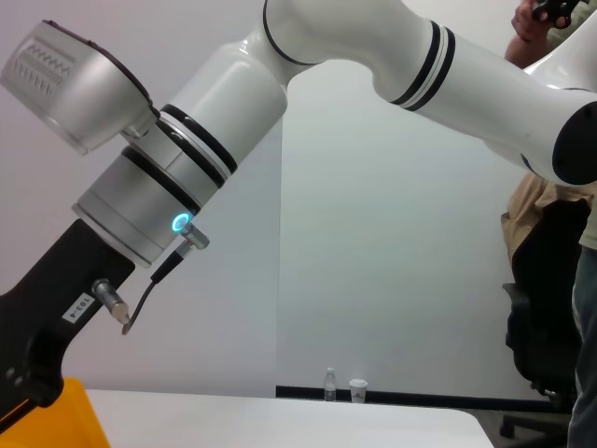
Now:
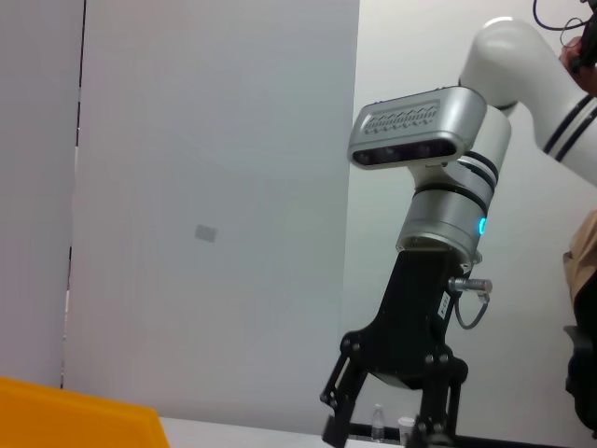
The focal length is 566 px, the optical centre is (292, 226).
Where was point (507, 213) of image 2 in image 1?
[448, 177]
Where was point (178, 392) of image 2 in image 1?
[117, 365]
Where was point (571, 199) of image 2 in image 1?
[508, 161]
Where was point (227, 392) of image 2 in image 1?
[167, 362]
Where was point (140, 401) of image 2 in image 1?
[77, 376]
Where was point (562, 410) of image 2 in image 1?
[502, 363]
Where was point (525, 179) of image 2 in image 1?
[464, 144]
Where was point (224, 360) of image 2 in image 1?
[162, 330]
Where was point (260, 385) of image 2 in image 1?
[200, 352]
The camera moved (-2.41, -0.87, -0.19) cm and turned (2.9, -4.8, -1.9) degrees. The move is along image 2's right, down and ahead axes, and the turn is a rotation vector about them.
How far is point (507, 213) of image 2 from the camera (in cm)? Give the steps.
In image 1: (448, 177)
Lens distortion: small
Without the rotation = (448, 177) rotated by (-2.9, 4.8, 1.9) degrees = (501, 211)
Shift in x = 501 - 507 = -6 px, too small to triangulate
Depth ≈ 253.7 cm
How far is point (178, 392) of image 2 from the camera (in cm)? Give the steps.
In image 1: (117, 365)
Lens distortion: small
Without the rotation = (117, 365) rotated by (-2.9, 4.8, 1.9) degrees = (161, 387)
Shift in x = 161 - 178 = -17 px
Pixels from centre = 161 - 292 = -131 px
Depth = (focal length · move right - pixels from centre · move ahead) / shift = (566 · (-2.41) - (-131) · (-0.19)) / (-17) = (-1364.06 - 24.89) / (-17) = -1388.95 / (-17) = 81.7 cm
